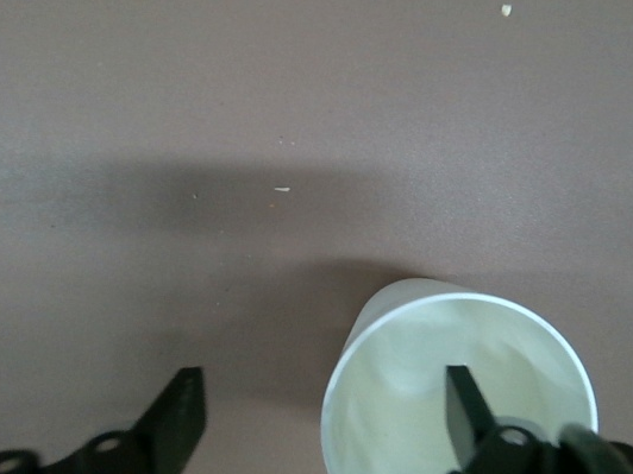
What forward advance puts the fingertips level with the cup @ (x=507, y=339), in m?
0.023
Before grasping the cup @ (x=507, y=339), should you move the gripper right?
Yes
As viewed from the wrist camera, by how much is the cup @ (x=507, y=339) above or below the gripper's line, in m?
up: 0.004
